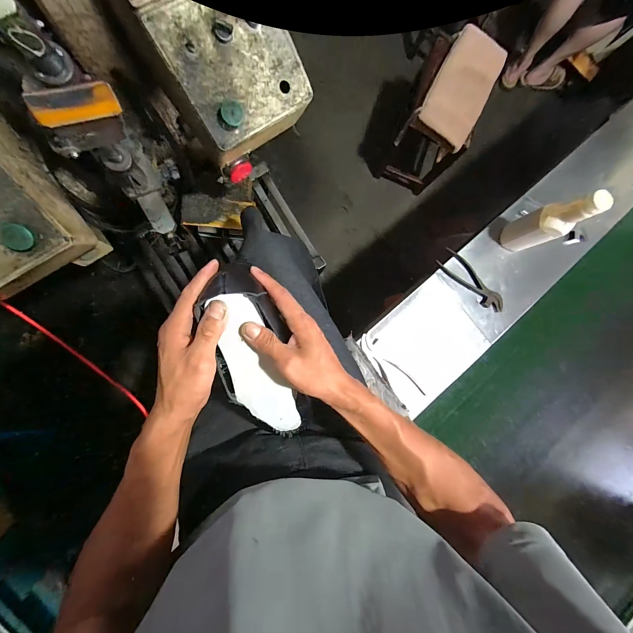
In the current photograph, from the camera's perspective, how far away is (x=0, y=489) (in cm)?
59.1

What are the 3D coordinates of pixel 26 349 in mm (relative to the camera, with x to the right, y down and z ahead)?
(-776, 89, 755)

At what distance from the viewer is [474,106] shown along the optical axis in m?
1.045

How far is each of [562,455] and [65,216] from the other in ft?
4.686

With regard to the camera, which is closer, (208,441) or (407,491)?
(407,491)

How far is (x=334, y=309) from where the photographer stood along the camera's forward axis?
1396 millimetres

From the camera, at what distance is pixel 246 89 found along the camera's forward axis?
0.541m

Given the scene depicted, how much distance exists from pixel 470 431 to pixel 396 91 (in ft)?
4.910

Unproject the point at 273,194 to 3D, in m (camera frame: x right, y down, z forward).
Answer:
(-0.169, -0.476, 1.100)

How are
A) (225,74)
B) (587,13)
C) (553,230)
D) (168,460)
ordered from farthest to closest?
(587,13) → (553,230) → (225,74) → (168,460)

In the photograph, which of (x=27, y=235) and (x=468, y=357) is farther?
(x=468, y=357)

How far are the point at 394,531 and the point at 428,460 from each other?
0.263 ft

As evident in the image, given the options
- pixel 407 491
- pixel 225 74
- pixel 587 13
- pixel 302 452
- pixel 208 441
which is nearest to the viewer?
pixel 407 491

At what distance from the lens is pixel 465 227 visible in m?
1.208

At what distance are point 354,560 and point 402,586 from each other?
4.3 centimetres

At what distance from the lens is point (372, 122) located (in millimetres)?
1458

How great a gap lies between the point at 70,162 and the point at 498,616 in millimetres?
1312

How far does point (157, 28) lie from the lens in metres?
0.468

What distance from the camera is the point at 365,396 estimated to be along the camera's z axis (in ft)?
1.048

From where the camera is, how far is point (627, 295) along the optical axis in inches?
37.13

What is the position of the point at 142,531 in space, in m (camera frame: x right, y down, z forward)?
(-0.181, 0.224, 0.294)

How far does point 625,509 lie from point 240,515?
1.144 metres

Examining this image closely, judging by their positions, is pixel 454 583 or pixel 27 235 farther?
pixel 27 235
